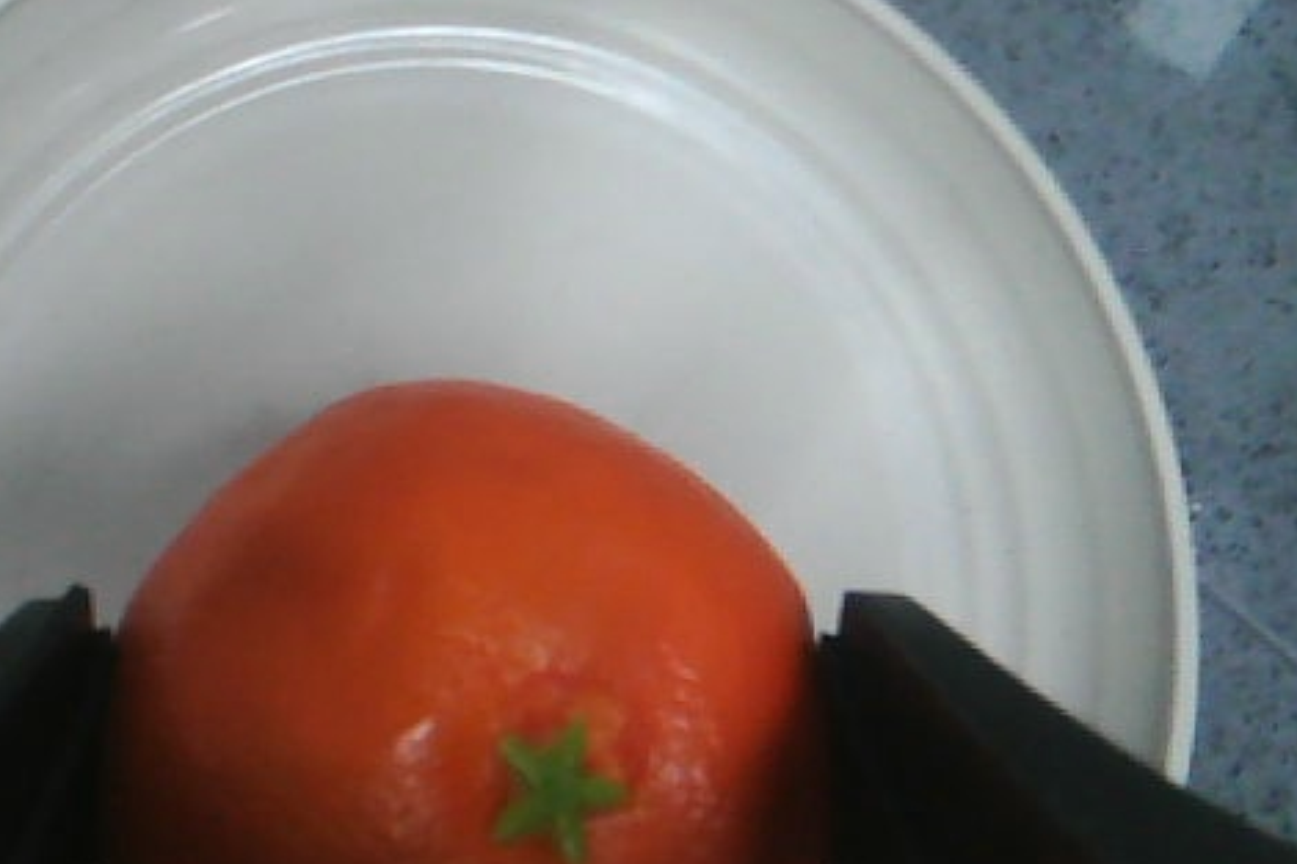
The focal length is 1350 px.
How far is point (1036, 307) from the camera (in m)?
0.20
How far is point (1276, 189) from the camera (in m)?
0.23
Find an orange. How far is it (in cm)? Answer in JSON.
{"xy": [467, 788], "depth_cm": 9.2}
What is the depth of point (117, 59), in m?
0.19
